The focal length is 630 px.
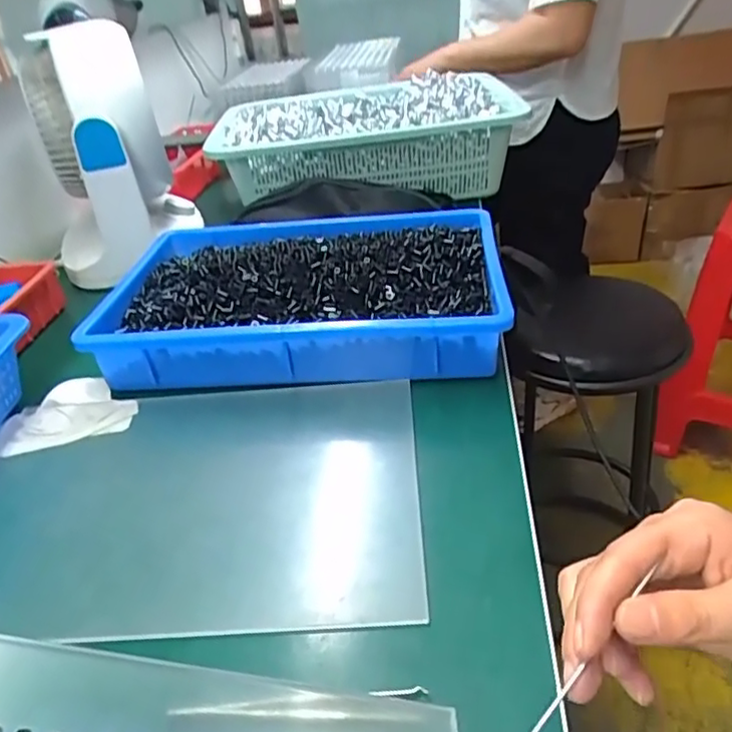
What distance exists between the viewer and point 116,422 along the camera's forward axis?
0.525m

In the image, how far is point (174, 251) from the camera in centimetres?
72.5

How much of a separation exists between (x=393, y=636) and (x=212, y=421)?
0.241m

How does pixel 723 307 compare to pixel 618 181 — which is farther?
pixel 618 181

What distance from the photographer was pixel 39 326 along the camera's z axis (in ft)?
2.238

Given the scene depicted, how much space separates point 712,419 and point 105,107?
1.417m

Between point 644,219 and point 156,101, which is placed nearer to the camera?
point 156,101

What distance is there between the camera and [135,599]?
0.376m

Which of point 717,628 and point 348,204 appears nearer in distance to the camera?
point 717,628

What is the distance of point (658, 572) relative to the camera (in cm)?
25.1

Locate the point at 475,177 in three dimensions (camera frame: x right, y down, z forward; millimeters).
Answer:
(154, -264, 880)

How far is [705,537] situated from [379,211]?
20.92 inches

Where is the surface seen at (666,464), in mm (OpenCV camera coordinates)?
(734, 241, 1531)

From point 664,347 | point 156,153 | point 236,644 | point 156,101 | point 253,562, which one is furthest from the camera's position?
point 156,101

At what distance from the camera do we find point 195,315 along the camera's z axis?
57.6 centimetres

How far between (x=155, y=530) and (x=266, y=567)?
87 mm

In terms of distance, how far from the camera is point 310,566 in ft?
1.256

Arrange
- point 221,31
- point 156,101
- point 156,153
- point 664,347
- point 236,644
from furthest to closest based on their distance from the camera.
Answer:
point 221,31 > point 156,101 > point 664,347 > point 156,153 > point 236,644

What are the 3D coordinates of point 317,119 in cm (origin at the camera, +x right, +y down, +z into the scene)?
(-6.9, -35.1, 89.4)

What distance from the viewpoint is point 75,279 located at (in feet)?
2.534

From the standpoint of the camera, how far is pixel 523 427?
167.2 centimetres

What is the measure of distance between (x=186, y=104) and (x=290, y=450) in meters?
1.173

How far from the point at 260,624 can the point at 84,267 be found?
0.547 metres
